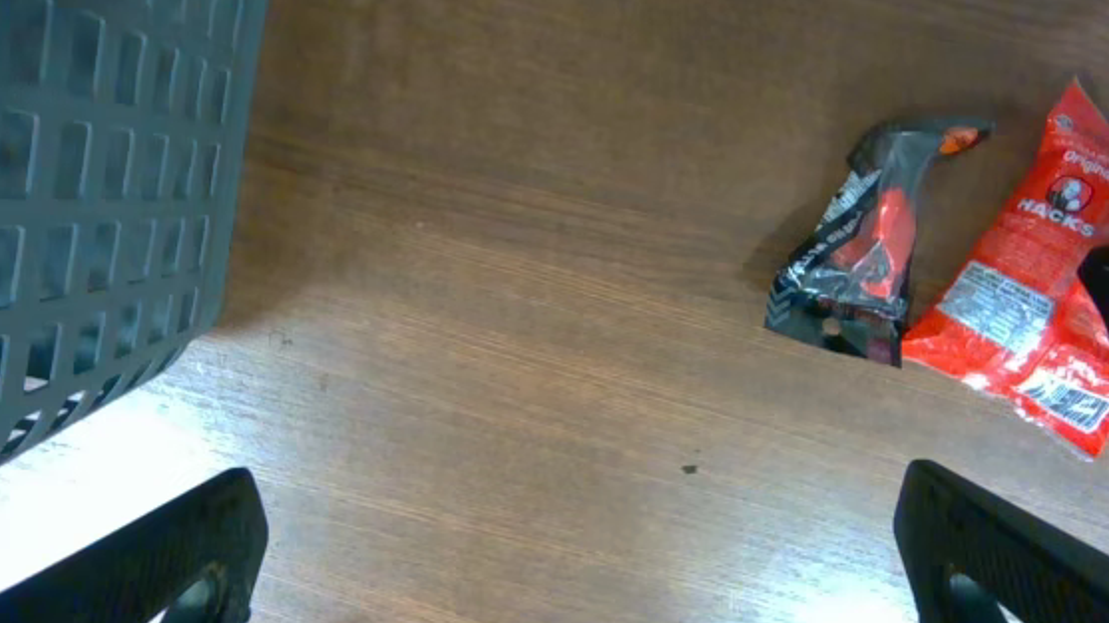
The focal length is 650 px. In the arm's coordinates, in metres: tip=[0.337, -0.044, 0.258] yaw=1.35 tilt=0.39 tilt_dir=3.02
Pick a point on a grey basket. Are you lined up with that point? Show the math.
Grey basket: pixel (108, 2)
Going straight down, the gripper lands at: (604, 302)
Error right in the image ≈ -0.174 m
Error up in the image ≈ 0.119 m
Image right, in the arm's axes = (cos(yaw), sin(yaw)) = (cos(1.35), sin(1.35)) = (0.219, 0.976)
Image up, in the arm's axes = (-sin(yaw), cos(yaw)) = (-0.976, 0.219)
Move = error right · image right + error up · image up = -0.174 · (0.219, 0.976) + 0.119 · (-0.976, 0.219) = (-0.154, -0.144) m
New position = tip + move = (0.337, -0.044) + (-0.154, -0.144) = (0.183, -0.188) m
Distance to move = √((-0.154)² + (-0.144)²) = 0.211 m
Lined up (within 0.02 m)? 0.211 ≥ 0.02, so no
